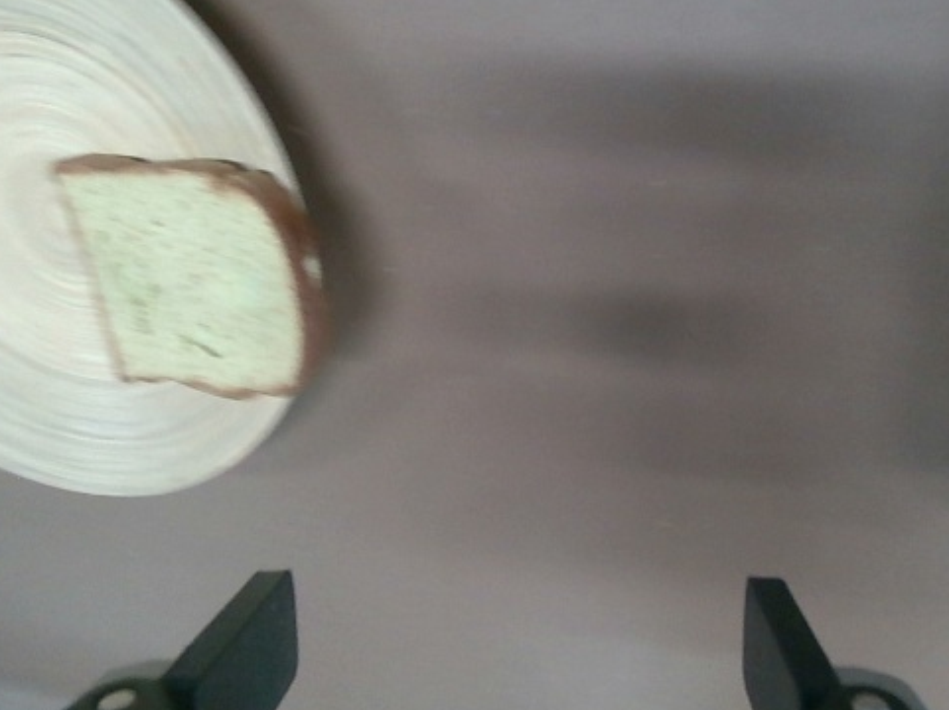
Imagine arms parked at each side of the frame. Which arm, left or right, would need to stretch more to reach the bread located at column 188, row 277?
right
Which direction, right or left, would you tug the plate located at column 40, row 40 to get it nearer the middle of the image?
right
